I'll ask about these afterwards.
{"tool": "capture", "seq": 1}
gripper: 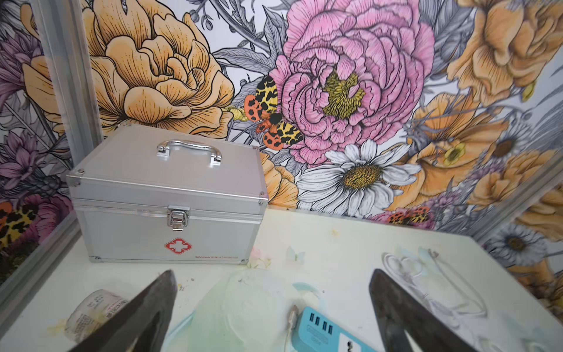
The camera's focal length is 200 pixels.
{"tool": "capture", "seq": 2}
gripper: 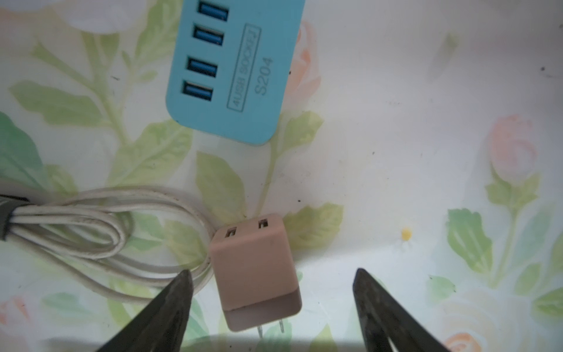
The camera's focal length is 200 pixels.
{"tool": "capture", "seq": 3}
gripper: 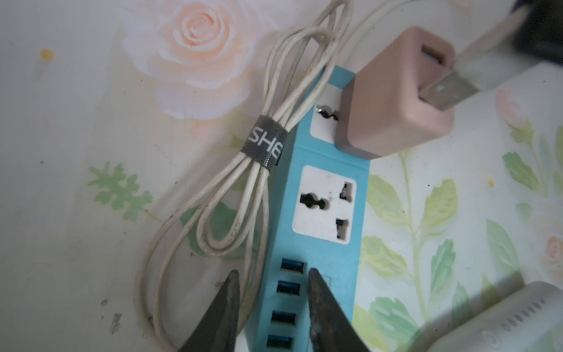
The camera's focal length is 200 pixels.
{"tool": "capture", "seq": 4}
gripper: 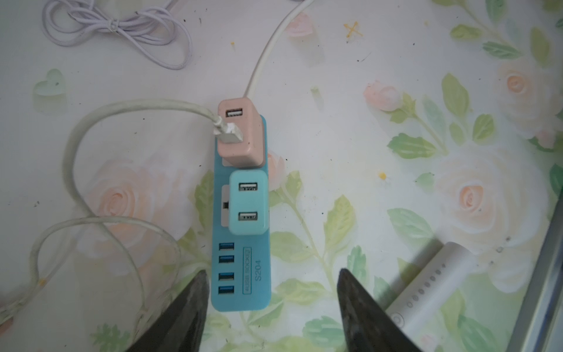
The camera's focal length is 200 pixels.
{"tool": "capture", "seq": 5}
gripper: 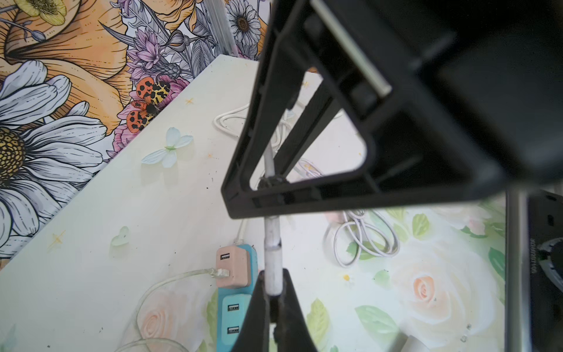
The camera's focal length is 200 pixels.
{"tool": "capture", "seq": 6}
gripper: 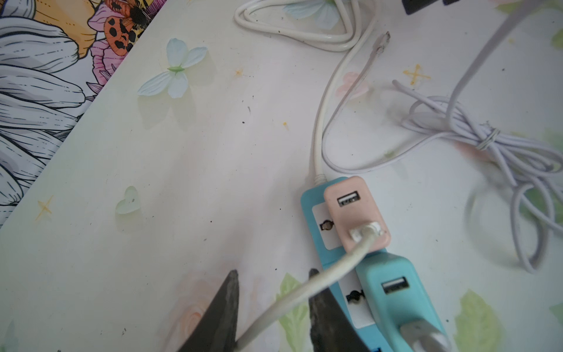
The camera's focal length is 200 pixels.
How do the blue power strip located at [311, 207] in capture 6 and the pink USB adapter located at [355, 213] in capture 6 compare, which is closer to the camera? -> The pink USB adapter is closer to the camera.
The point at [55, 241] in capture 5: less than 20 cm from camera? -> nope
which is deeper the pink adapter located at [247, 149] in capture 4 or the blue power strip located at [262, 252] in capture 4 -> The blue power strip.
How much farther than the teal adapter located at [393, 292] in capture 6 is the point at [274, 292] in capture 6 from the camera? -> Approximately 7.9 cm.
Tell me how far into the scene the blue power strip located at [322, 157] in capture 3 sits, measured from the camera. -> Roughly 11.0 cm.
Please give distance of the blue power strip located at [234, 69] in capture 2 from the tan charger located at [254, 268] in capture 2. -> The distance is about 8.9 cm.
